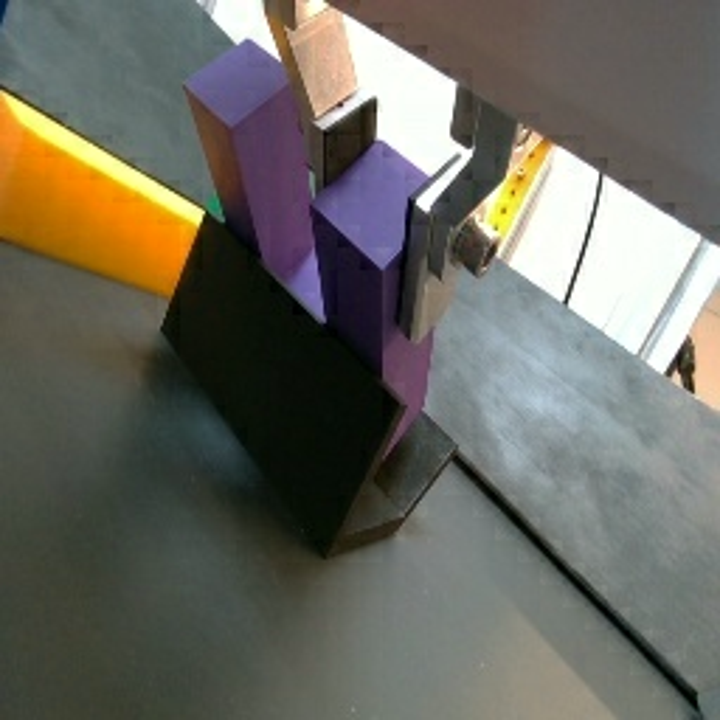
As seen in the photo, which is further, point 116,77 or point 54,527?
point 116,77

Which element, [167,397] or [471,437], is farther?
[471,437]

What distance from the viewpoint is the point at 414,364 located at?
16.9cm

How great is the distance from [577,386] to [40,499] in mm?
407

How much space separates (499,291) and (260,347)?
13.79 inches

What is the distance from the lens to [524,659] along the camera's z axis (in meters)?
0.184

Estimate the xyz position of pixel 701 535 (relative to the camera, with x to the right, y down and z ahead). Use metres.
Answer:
(0.262, 0.097, 0.326)

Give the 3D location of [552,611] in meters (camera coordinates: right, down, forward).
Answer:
(0.114, 0.106, 0.247)

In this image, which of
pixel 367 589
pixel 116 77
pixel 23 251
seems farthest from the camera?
pixel 116 77

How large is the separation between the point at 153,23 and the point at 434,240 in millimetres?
497

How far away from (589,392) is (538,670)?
10.36 inches

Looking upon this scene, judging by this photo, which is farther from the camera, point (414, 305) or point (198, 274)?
point (198, 274)

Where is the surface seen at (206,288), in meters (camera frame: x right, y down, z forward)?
(-0.065, -0.025, 0.196)

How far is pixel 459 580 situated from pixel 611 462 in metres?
0.225

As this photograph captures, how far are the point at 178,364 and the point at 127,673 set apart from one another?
126mm

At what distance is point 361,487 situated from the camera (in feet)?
0.489

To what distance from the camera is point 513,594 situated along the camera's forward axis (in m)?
0.231

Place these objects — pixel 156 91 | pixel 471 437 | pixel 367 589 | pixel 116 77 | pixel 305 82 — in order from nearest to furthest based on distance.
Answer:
pixel 305 82, pixel 367 589, pixel 471 437, pixel 116 77, pixel 156 91

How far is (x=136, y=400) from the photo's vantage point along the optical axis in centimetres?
15.4

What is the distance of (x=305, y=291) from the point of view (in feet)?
0.652

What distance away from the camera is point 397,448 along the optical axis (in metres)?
0.216

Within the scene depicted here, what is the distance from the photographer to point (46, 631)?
8.0cm

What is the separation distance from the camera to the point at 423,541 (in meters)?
0.212
